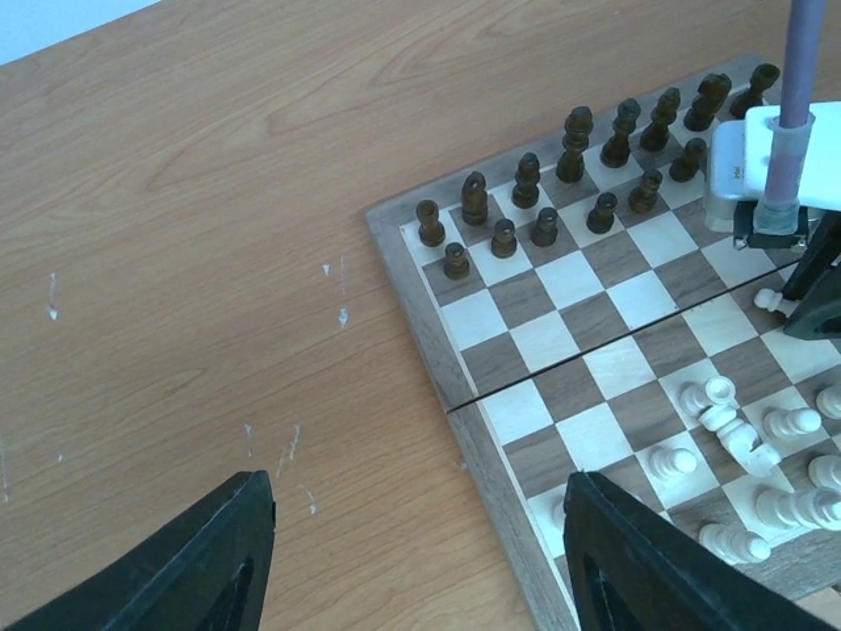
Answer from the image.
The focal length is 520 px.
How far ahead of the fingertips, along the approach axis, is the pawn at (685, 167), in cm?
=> Close to 24.6 cm.
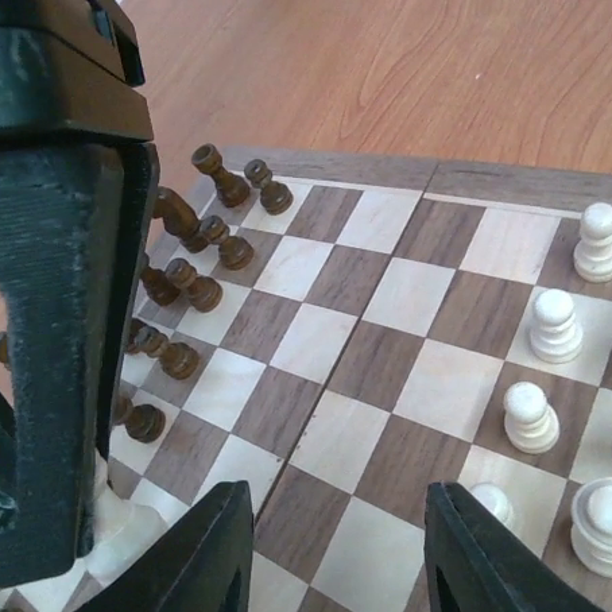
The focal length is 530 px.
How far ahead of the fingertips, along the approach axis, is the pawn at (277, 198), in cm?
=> Close to 18.3 cm.
